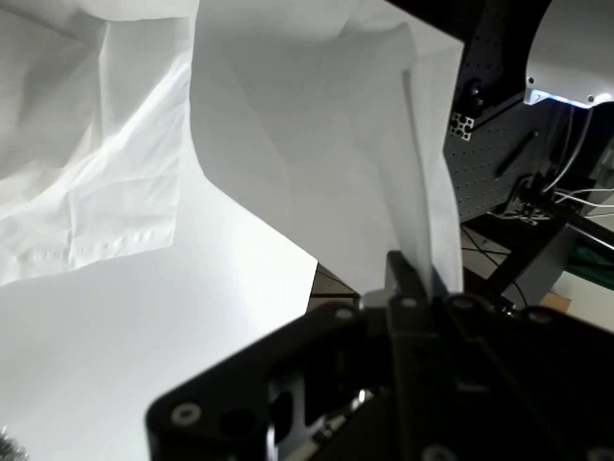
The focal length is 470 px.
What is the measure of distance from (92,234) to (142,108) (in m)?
0.116

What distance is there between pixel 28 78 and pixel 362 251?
0.895 feet

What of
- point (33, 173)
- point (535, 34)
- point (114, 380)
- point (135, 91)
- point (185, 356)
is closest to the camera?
point (33, 173)

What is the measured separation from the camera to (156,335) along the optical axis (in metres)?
0.528

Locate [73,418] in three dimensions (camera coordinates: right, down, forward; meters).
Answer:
(-0.244, 0.196, 0.500)

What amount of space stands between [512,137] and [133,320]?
0.678m

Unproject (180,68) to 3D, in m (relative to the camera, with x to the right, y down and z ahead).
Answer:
(-0.105, -0.135, 0.395)

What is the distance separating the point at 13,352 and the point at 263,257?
277 millimetres

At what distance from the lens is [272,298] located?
2.137 ft

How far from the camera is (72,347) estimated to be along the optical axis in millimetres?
456

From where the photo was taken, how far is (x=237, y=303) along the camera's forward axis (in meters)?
0.605

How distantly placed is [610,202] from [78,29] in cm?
149.0

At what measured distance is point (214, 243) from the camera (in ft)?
1.718

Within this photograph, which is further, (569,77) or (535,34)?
(535,34)

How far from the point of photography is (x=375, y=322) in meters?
0.126

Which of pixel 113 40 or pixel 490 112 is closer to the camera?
pixel 113 40

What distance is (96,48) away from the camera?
1.098 ft

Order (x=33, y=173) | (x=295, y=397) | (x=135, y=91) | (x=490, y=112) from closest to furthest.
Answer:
1. (x=295, y=397)
2. (x=33, y=173)
3. (x=135, y=91)
4. (x=490, y=112)

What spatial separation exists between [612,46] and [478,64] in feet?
0.493

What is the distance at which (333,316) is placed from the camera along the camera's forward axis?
0.118 metres

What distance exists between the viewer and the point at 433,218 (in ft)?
0.514

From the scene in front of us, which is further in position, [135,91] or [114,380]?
[114,380]

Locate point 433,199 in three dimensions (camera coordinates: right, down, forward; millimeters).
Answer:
(43, -11, 158)
